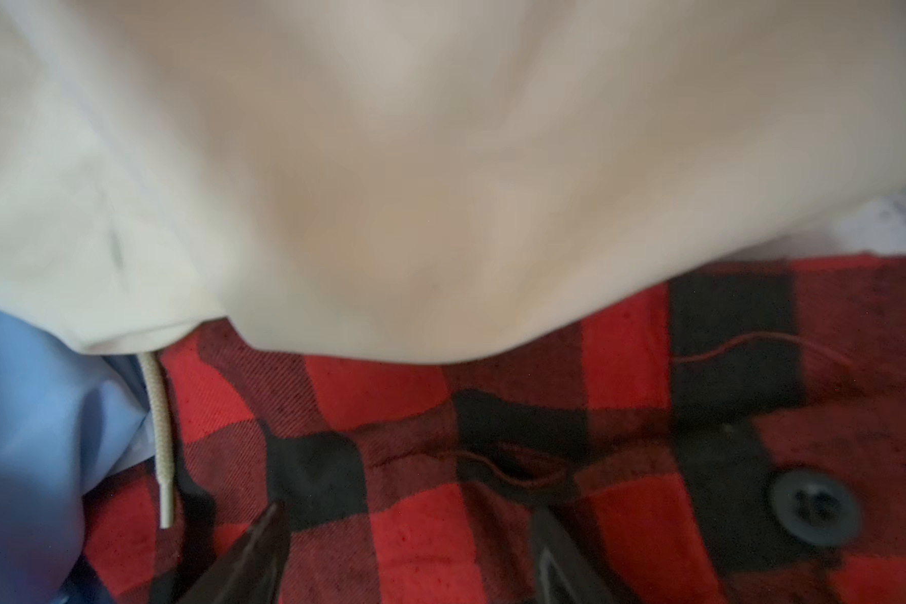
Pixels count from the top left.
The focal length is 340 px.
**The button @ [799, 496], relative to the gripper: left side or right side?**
right

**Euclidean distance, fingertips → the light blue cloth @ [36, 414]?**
about 11.4 centimeters

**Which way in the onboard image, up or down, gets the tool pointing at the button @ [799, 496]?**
up

